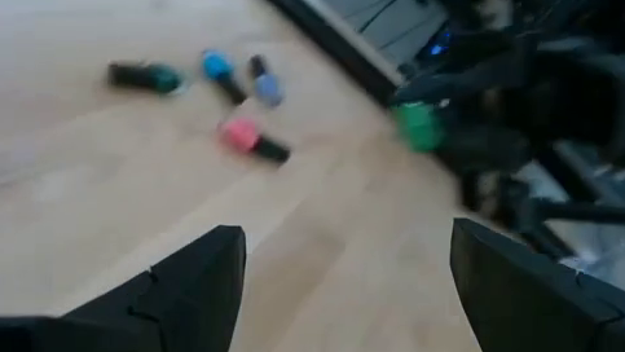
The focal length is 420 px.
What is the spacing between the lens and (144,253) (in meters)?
0.233

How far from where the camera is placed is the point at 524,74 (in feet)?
0.764

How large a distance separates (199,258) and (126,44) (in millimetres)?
315

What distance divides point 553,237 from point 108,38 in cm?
59.2

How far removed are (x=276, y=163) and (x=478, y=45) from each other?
0.182 meters

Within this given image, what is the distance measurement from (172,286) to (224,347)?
0.090 feet

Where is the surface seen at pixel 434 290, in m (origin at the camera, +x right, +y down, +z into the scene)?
(0.107, 0.100, 0.372)

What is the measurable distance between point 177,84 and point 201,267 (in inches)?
11.03

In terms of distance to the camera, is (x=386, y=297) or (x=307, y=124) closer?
(x=386, y=297)

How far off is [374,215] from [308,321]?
0.490ft

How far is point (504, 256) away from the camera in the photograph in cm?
8.3

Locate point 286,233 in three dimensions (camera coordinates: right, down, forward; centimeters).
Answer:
(-1.9, 4.2, 31.0)

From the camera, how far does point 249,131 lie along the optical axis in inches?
13.18

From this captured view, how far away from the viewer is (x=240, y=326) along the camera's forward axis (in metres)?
0.239

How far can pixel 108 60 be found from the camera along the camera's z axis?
12.36 inches

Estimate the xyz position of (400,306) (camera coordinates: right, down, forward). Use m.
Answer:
(0.069, 0.102, 0.333)

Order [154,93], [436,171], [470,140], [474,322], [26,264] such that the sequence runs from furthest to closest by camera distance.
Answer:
[436,171], [154,93], [470,140], [26,264], [474,322]

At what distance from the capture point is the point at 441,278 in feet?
1.284

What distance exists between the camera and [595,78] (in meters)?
0.227

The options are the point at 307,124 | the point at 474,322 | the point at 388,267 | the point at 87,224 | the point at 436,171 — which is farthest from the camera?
the point at 436,171

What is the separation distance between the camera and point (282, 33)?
1.791ft

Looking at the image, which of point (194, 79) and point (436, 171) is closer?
point (194, 79)

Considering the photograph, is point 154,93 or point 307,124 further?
point 307,124
